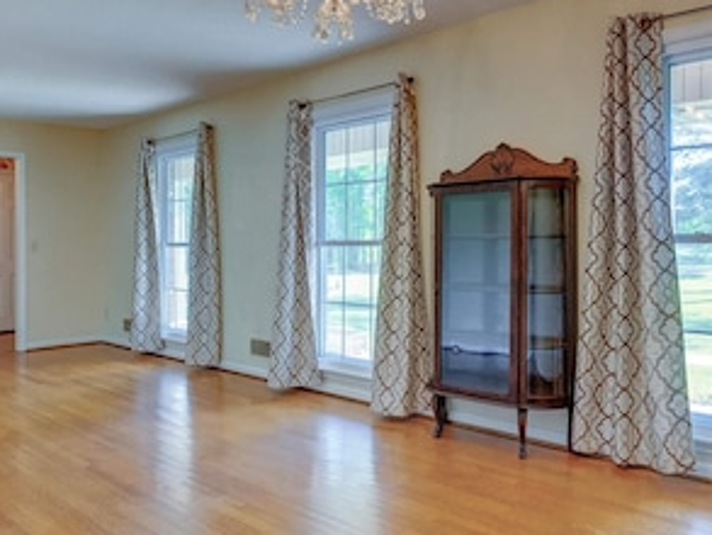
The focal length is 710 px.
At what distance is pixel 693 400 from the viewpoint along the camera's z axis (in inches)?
138

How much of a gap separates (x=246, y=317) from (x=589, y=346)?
3362mm

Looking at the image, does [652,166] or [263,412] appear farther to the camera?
[263,412]

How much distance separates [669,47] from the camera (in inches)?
135

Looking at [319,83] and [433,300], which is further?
[319,83]

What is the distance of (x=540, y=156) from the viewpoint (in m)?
3.99

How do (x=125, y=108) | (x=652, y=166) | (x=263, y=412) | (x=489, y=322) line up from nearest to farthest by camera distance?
(x=652, y=166) → (x=489, y=322) → (x=263, y=412) → (x=125, y=108)

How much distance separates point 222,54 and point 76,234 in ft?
13.6

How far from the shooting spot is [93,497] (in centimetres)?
334

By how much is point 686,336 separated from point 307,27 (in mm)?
2839

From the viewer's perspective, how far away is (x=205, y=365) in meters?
6.54

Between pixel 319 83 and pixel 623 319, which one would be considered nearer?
pixel 623 319

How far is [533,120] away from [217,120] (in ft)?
11.1

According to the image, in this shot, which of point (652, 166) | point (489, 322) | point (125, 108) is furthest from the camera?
point (125, 108)

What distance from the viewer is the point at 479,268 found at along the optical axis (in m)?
4.17

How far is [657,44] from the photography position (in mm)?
3396

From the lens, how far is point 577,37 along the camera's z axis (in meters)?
3.79

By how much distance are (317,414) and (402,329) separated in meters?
0.84

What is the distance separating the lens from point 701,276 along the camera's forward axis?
3422 millimetres

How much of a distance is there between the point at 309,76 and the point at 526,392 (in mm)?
3004

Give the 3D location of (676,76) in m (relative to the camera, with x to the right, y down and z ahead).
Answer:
(1.62, -0.96, 3.48)

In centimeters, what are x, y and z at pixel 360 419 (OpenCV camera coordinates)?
(4, 99, 471)

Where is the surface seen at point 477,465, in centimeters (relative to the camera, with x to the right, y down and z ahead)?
(64, 102, 369)
